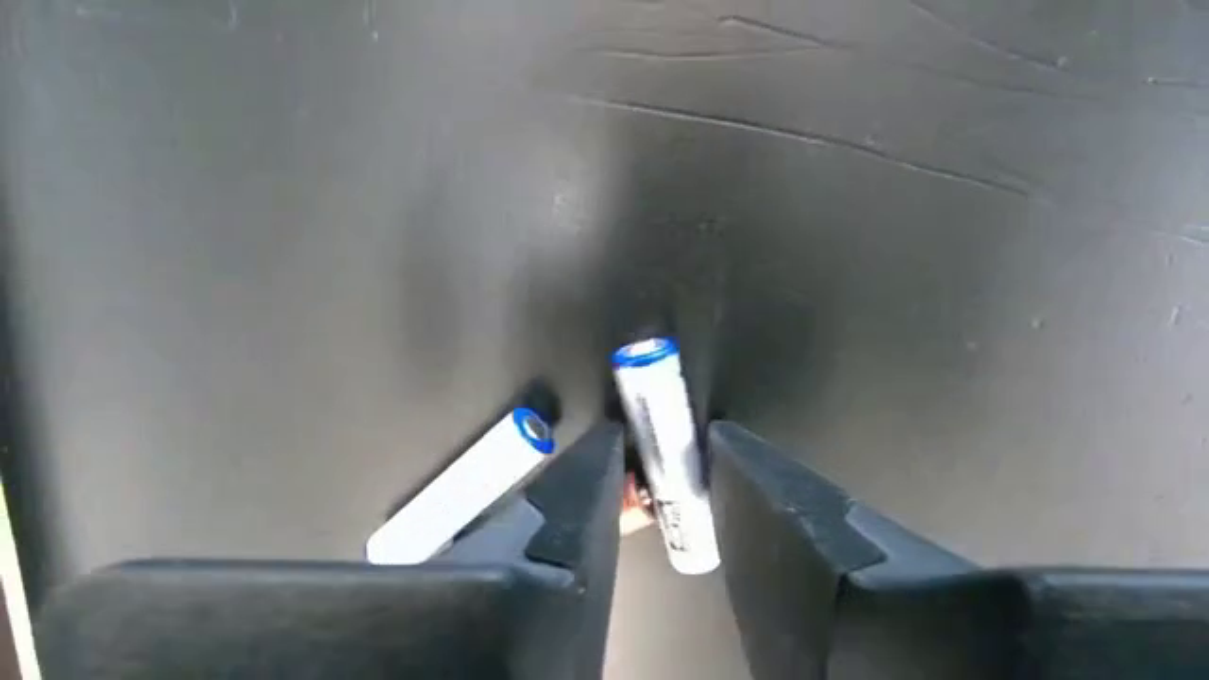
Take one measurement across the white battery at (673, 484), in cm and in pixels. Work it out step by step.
Physical size: about 4.4 cm
Endpoints: (641, 340), (693, 572)
Size in pixels = sqrt((693 - 641)^2 + (572 - 340)^2) = 238 px
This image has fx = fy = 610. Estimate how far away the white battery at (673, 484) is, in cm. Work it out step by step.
Distance from the camera = focal length * physical size / size in pixels = 610 * 4.4 / 238 = 11.3 cm
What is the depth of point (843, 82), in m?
0.097
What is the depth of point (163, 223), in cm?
11.2
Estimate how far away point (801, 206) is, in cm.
10.3
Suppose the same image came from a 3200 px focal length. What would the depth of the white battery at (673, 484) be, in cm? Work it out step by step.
Distance from the camera = focal length * physical size / size in pixels = 3200 * 4.4 / 238 = 59.2 cm
